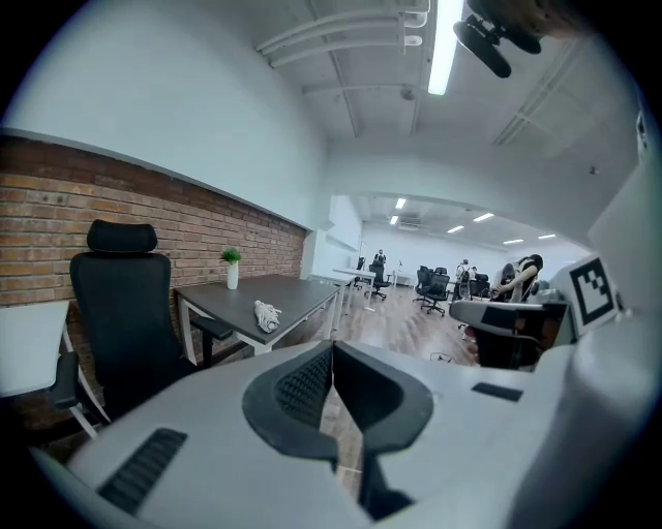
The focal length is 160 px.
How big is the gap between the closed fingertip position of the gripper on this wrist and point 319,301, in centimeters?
101.1

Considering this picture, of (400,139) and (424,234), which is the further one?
(424,234)

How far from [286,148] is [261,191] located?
2.100ft

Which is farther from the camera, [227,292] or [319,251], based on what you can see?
[319,251]

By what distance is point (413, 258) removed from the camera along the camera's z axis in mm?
5817

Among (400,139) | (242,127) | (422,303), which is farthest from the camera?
(422,303)

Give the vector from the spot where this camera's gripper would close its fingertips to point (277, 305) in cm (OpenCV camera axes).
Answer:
(-31.5, 19.6, 78.5)

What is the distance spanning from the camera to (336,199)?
266.9 cm

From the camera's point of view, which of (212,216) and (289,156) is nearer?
(212,216)

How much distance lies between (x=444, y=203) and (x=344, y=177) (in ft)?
5.455

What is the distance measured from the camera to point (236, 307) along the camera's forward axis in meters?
0.750

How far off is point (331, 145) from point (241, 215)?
2261 mm

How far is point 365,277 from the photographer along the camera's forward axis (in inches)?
139.72

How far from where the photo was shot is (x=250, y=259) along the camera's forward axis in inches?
57.69

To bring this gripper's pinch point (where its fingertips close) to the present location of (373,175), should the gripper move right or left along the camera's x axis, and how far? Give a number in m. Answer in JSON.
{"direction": "right", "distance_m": 0.703}

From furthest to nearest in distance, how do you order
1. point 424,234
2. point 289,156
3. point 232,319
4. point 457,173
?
point 424,234, point 457,173, point 289,156, point 232,319

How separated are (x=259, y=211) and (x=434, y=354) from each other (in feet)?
9.177

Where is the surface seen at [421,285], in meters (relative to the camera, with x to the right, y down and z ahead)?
(2.842, 0.676, 4.388)

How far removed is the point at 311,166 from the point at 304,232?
1023mm

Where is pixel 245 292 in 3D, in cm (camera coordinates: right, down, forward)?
(-58.2, 20.4, 100.8)

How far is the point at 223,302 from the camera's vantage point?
0.776 metres

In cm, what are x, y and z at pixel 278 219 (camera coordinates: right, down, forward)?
(-60.5, -53.4, 179.6)

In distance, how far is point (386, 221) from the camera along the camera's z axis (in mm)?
6051

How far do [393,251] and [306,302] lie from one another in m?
5.775

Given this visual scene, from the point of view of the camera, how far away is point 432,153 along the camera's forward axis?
195.1 centimetres

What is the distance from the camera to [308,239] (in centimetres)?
253.5

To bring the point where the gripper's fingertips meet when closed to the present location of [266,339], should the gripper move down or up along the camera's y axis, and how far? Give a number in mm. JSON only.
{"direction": "down", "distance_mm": 232}
